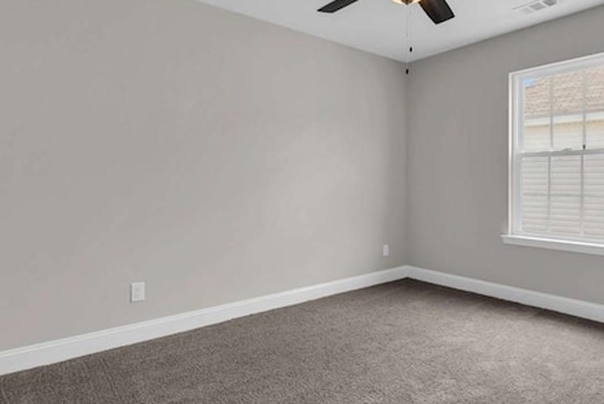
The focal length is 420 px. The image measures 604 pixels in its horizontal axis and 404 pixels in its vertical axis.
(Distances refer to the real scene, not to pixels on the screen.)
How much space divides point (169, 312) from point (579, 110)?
3.63 meters

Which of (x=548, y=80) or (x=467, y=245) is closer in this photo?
(x=548, y=80)

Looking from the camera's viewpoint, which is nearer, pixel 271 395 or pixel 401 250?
pixel 271 395

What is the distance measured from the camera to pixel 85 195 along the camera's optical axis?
2904 mm

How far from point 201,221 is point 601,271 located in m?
3.16

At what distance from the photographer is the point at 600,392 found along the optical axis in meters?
2.09

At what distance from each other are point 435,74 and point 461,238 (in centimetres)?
177

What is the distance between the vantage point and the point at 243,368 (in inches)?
103

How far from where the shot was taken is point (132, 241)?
3.08 metres

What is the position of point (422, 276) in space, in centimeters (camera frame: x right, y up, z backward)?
(136, -84, -461)

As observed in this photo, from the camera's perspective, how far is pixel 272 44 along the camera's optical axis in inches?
144

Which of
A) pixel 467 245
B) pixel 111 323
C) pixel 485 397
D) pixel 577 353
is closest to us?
pixel 485 397

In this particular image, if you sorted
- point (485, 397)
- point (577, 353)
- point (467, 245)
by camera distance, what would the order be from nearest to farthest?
point (485, 397)
point (577, 353)
point (467, 245)

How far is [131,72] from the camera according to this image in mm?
3032

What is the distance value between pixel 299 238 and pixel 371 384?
1.78 meters

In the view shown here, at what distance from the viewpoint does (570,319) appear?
3.18 metres

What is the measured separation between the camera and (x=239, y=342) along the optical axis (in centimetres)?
303

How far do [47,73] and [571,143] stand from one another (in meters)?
3.89

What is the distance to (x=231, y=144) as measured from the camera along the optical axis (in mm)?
3491

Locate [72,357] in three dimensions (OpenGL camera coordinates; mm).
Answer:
(-1426, -974, -2869)

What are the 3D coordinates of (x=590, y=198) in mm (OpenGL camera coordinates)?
(2358, 25, -3173)

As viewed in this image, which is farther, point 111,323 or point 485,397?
point 111,323

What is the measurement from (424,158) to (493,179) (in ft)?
2.87
